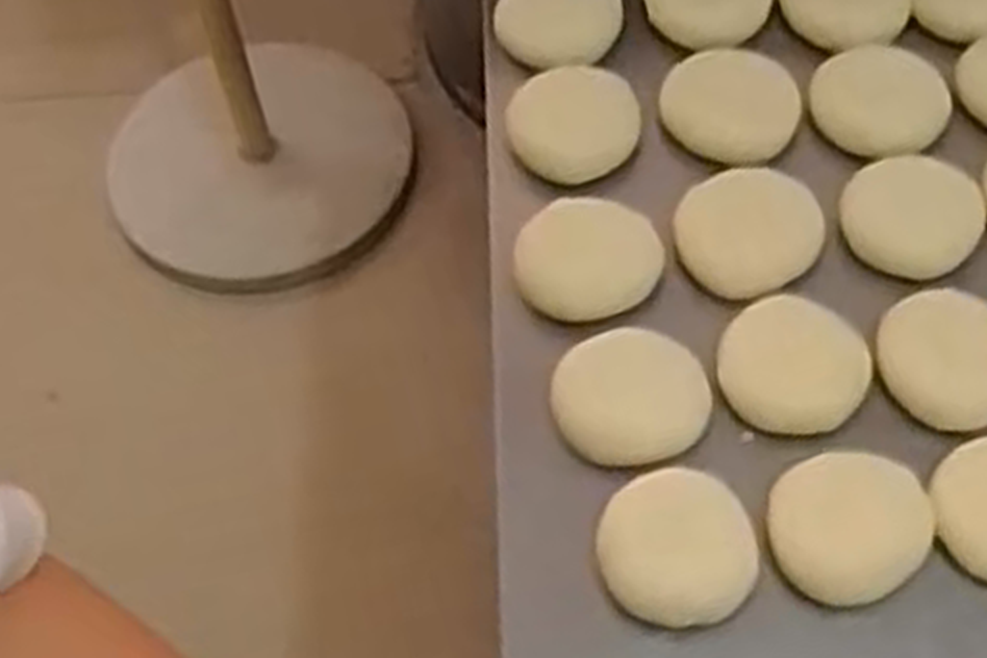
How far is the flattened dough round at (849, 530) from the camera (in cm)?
60.5
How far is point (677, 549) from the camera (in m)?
0.592
